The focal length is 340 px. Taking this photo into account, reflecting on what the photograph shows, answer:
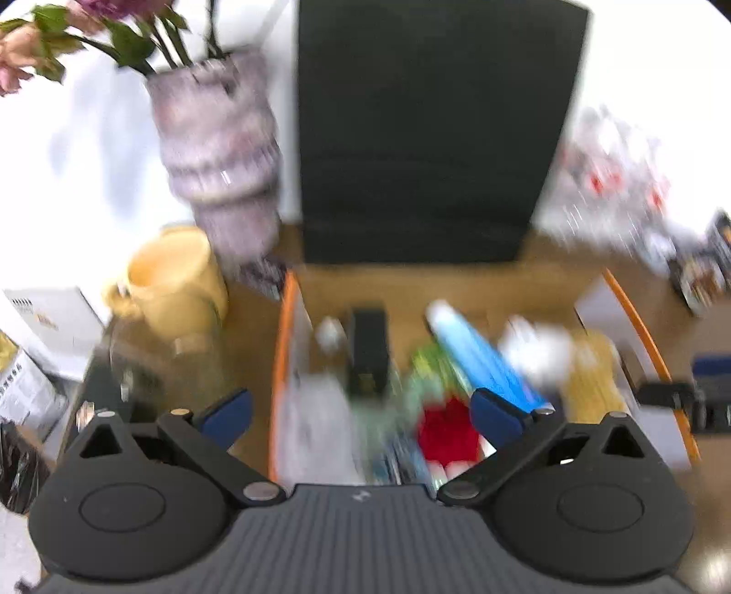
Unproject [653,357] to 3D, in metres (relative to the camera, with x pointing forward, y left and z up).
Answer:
(0.231, -0.271, -0.047)

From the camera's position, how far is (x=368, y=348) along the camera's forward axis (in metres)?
0.242

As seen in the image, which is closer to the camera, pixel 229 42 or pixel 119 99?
pixel 229 42

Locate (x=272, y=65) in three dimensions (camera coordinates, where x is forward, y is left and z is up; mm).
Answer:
(297, 101, 267)

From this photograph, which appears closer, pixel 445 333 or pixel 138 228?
pixel 445 333

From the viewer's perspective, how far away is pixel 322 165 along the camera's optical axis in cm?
29.8

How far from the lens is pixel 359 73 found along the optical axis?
0.233 metres

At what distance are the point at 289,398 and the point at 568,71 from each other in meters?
0.344

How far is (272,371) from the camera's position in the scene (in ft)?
0.976

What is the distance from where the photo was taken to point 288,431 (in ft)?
0.580

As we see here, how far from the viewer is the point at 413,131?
0.896 feet

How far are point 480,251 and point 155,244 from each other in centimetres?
35.7

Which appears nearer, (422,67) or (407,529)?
(407,529)

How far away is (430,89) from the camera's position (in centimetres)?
24.1

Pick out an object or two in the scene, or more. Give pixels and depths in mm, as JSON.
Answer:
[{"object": "yellow mug", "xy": [176, 283], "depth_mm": 257}]

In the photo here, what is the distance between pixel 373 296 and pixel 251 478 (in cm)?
24.4

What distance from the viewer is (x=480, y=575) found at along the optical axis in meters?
0.037

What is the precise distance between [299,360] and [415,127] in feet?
0.725
